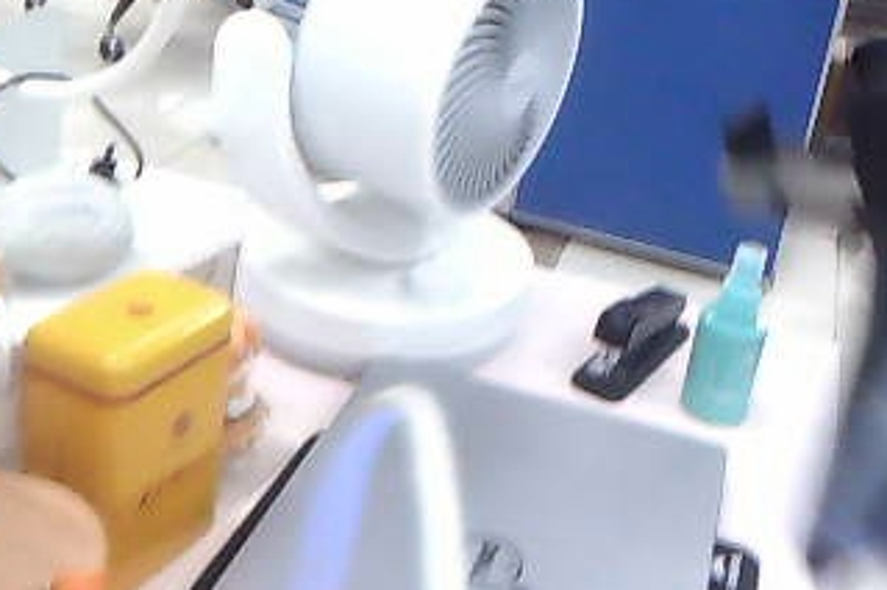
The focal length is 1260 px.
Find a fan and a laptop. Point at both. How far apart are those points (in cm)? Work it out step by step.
Fan: at (396, 70), depth ≈ 73.8 cm
Laptop: at (593, 502), depth ≈ 69.7 cm
Gap in the image plane ≈ 26.6 cm
Depth gap = 73.8 − 69.7 = 4.1 cm
Distance = √(gap in the image plane² + depth gap²) = √(26.6² + 4.1²) = 26.9 cm
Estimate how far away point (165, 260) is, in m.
0.667
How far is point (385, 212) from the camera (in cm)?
84.1
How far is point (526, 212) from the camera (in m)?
2.850
